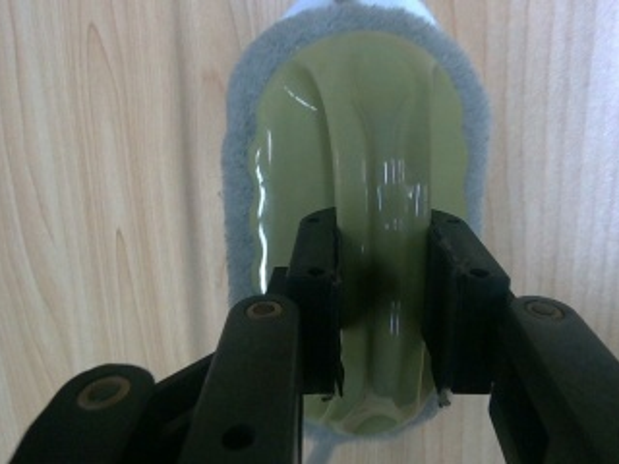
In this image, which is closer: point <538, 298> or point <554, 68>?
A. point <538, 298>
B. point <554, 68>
A.
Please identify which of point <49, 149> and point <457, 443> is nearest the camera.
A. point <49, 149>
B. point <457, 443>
B.
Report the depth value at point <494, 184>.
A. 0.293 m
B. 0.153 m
B.
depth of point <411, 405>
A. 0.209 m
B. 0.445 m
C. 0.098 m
C.
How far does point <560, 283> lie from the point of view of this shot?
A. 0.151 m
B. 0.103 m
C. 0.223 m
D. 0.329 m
A.
